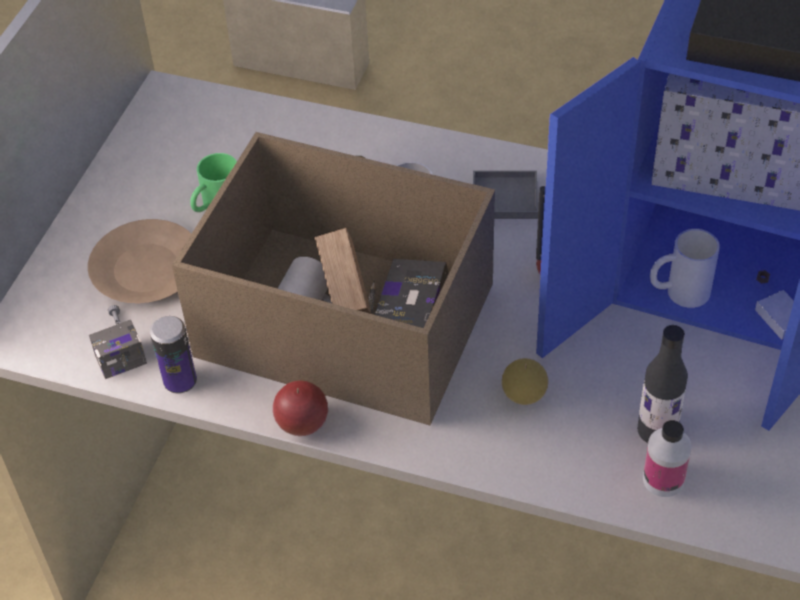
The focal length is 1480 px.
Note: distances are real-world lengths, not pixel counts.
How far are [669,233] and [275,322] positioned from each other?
2.313 ft

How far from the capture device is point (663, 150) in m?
2.12

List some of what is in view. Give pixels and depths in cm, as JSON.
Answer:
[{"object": "block", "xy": [342, 271], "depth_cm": 229.3}, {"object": "box", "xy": [776, 311], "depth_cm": 231.3}]

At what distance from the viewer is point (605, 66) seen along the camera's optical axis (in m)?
4.05

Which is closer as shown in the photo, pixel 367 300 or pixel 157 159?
pixel 367 300

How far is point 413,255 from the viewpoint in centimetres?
241.8

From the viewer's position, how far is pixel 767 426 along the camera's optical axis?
7.214ft

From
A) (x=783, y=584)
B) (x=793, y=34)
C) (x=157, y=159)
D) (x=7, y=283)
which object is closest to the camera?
(x=793, y=34)

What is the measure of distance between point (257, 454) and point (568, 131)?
1518 millimetres

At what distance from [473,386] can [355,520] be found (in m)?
0.95

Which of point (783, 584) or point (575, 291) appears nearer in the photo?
point (575, 291)

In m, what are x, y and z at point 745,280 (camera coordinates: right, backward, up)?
(0.558, -2.384, 0.032)

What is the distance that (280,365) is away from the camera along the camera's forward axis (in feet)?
7.42

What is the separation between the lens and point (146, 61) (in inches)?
108.50

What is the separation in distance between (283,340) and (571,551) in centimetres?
111.8

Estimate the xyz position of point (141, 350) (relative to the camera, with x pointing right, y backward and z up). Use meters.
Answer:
(-0.403, -2.301, -0.079)

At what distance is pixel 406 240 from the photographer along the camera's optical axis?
7.860 ft

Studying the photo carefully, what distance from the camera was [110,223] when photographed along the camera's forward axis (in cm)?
253.1
